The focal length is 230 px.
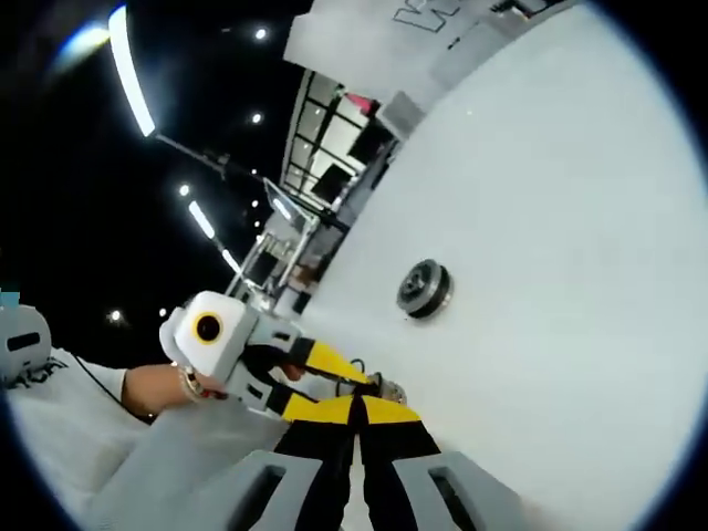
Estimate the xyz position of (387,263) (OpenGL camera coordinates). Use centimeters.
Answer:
(3.7, 2.3, -28.1)

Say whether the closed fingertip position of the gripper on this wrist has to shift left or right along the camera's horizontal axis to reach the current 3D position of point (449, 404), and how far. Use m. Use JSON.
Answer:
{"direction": "right", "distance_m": 0.042}

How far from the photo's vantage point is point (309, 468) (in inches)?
1.86

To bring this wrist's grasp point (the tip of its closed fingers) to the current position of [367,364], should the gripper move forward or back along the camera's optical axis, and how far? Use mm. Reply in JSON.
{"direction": "forward", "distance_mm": 64}

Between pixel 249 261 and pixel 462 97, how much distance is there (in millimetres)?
5407

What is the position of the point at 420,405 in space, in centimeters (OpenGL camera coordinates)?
(3.6, -6.9, -11.4)

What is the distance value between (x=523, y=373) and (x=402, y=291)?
4.24 inches

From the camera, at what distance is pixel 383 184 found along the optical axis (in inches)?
27.11

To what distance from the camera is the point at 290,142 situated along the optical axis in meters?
3.61

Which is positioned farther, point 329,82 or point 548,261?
point 329,82

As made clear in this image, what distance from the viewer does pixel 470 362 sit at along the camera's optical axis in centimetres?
10.3

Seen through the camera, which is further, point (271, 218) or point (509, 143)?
point (271, 218)

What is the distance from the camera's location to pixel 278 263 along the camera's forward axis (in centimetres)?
392.3

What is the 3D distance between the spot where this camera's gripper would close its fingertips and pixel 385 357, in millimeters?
52

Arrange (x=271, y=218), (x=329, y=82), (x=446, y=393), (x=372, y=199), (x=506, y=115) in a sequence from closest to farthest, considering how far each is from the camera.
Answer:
(x=446, y=393) < (x=506, y=115) < (x=372, y=199) < (x=329, y=82) < (x=271, y=218)

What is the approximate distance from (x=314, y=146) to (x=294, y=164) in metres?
0.80

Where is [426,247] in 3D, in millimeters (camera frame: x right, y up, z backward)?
(67, 34, -216)

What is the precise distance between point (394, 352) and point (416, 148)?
606mm

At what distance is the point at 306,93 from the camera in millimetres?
2588

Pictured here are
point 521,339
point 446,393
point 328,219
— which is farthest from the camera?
point 328,219

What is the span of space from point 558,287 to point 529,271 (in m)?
0.02

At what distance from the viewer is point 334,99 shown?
2.63 m

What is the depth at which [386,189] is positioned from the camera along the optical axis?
23.20 inches

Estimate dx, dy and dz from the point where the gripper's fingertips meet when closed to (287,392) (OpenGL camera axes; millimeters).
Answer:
(-52, -14, -18)

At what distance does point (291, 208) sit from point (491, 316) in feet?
2.58

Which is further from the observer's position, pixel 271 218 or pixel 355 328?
pixel 271 218

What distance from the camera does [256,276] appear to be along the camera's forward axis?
370.3 cm
